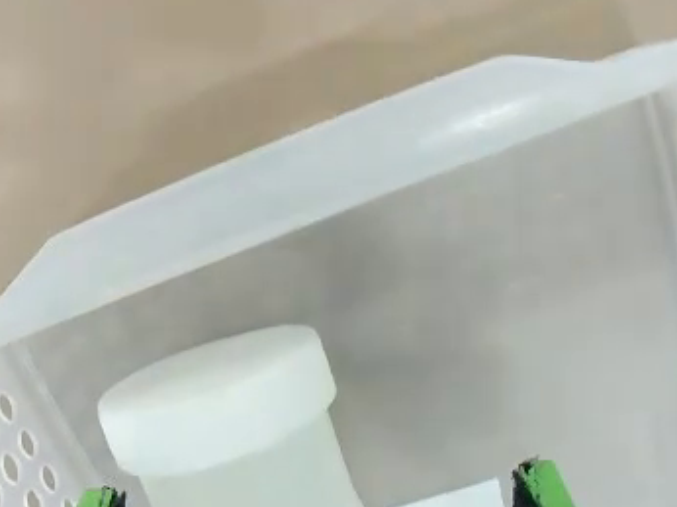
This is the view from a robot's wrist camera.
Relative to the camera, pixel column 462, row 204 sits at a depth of 6.8 in.
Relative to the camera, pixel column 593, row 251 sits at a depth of 7.0 in.
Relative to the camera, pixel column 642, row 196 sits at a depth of 6.9 in.
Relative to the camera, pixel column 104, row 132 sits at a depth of 6.4 in.
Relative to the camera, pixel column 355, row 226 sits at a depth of 6.8 in.
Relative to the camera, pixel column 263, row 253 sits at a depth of 6.8 in.
